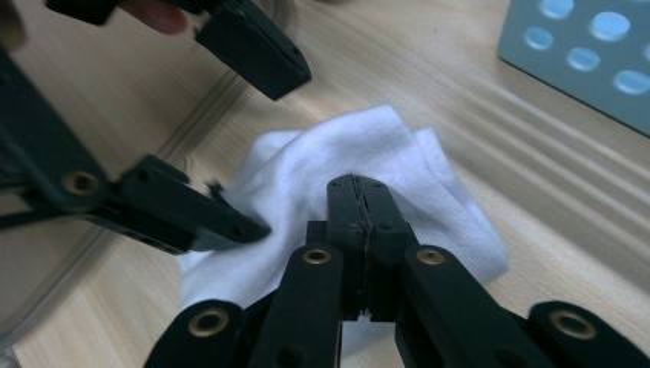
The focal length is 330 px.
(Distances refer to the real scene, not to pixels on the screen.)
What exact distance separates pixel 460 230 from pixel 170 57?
17.5cm

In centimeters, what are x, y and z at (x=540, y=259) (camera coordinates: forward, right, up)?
(11.4, 7.4, -2.6)

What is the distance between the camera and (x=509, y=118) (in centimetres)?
12.9

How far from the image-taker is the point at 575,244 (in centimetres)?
11.3

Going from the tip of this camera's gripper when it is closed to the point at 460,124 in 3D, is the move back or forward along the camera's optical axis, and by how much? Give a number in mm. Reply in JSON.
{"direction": "forward", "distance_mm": 21}

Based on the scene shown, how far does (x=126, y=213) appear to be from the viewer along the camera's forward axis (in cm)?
8.6

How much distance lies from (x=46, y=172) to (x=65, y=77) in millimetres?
176

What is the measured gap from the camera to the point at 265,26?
121mm

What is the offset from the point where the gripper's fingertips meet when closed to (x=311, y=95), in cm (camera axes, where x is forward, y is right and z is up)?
(4.2, -1.5, 4.7)

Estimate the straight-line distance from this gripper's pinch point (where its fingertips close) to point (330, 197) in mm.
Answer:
34

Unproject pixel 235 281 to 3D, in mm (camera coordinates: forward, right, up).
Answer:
(98, -26, -29)

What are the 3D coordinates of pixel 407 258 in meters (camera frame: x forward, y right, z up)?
(0.064, 0.016, -0.014)

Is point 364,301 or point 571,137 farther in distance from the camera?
point 571,137

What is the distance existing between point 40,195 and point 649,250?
172mm

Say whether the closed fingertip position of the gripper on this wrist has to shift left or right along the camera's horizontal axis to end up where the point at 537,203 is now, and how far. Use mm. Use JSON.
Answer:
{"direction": "right", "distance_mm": 68}

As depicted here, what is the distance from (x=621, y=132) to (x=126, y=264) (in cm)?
21.0

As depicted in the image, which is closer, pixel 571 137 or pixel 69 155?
pixel 69 155

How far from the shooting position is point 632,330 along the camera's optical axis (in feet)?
0.339

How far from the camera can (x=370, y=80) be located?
14.8 centimetres

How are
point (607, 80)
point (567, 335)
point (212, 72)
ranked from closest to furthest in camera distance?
point (567, 335)
point (607, 80)
point (212, 72)

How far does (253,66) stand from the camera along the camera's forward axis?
0.129 metres

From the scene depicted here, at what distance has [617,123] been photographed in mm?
119

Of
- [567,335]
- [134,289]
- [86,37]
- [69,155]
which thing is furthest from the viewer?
[86,37]

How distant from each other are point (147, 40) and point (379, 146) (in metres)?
0.172

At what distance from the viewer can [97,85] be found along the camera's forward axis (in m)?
0.192

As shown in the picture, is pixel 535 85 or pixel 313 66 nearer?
pixel 535 85

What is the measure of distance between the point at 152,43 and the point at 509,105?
0.188 m
